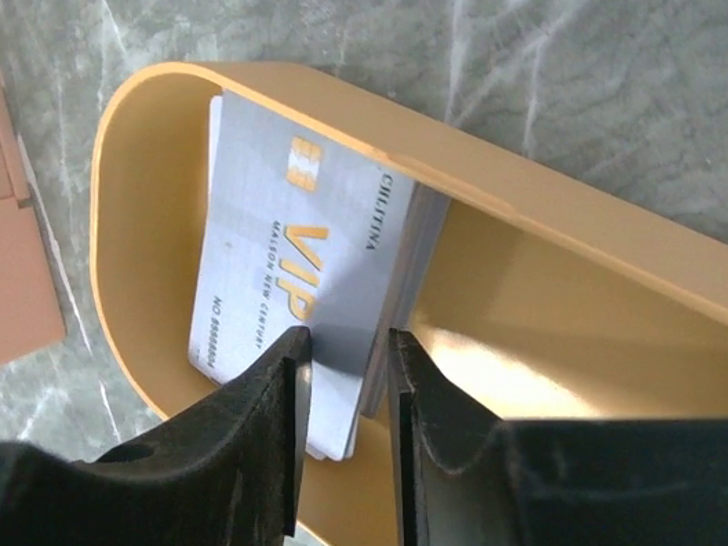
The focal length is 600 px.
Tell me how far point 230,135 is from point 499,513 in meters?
0.12

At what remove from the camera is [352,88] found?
0.14m

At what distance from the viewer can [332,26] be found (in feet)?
0.51

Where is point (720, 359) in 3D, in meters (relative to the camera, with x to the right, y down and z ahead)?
(0.077, 0.019, 0.127)

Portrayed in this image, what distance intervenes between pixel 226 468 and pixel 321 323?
0.08 meters

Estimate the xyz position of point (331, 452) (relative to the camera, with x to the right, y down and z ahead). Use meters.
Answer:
(-0.009, 0.048, 0.159)

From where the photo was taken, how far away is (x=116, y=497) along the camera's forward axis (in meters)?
0.04

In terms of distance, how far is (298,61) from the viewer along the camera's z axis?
16.3cm

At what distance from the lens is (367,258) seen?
134 mm

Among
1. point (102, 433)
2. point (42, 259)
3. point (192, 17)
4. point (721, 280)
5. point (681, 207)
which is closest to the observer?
point (721, 280)

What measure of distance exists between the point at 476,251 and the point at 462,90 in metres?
0.04

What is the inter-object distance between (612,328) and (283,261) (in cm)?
8.0

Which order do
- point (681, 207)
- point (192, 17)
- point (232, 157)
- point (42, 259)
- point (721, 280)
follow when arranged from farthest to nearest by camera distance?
1. point (42, 259)
2. point (192, 17)
3. point (232, 157)
4. point (681, 207)
5. point (721, 280)

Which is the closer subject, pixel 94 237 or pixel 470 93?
pixel 470 93

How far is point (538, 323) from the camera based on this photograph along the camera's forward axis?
14.8 centimetres

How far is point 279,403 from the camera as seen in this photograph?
10.3 centimetres

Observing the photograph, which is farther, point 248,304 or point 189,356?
point 189,356

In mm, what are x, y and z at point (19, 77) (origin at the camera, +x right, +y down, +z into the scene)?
(-137, -77, 238)

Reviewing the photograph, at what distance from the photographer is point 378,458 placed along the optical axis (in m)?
0.17

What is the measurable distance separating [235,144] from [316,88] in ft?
0.09

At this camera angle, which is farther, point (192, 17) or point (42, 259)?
point (42, 259)

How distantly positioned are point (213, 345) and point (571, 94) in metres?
0.12

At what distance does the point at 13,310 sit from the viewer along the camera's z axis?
0.845 feet
